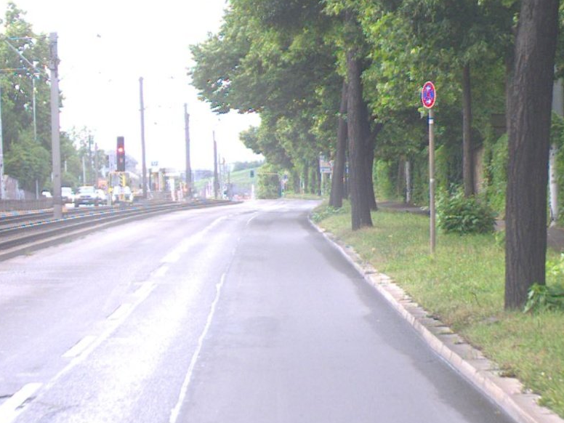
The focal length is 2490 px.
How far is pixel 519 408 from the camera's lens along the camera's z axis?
16.1 m

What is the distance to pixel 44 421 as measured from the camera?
1532cm

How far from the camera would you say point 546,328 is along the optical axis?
20.1m

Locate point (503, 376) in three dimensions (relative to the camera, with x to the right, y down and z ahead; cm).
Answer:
(157, 116, 1772)

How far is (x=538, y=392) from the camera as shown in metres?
16.1

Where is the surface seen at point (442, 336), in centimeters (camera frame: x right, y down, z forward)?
(151, 118, 2354)

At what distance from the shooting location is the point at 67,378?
18672mm

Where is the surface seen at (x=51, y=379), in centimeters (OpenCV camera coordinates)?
(-173, 125, 1868)

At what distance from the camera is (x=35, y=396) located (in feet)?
56.5

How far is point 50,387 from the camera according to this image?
707 inches

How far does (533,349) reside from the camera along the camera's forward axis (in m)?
18.4

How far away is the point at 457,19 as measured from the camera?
3975 centimetres

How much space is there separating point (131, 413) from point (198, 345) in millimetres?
6502
